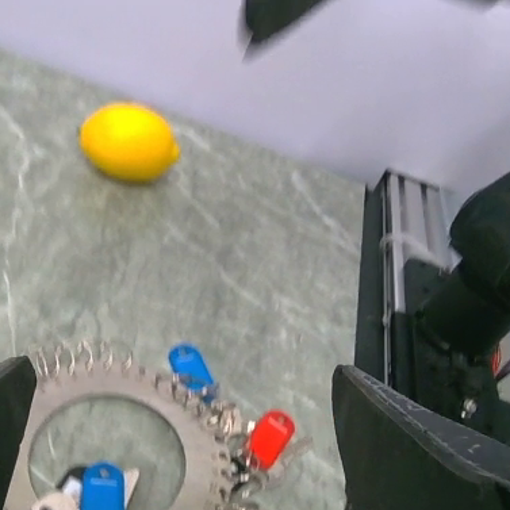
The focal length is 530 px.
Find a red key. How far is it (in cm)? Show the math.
Pixel: (273, 430)
Edges: (254, 428), (285, 448)
Apparent size = sqrt((285 - 254)^2 + (448 - 428)^2) = 37 px
True size ≈ 2.2 cm
Depth = focal length * true size / apparent size = 530 * 2.2 / 37 = 31.5 cm
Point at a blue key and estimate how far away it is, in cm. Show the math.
Pixel: (102, 497)
Edges: (80, 506), (123, 506)
Apparent size = 123 - 80 = 43 px
True size ≈ 2.2 cm
Depth = focal length * true size / apparent size = 530 * 2.2 / 43 = 27.1 cm
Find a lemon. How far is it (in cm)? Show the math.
Pixel: (126, 138)
Edges: (98, 111), (161, 174)
Apparent size = sqrt((161 - 98)^2 + (174 - 111)^2) = 89 px
True size ≈ 7.9 cm
Depth = focal length * true size / apparent size = 530 * 7.9 / 89 = 47.0 cm
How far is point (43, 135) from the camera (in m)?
0.520
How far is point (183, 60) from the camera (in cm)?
63.6
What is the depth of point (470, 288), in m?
0.394
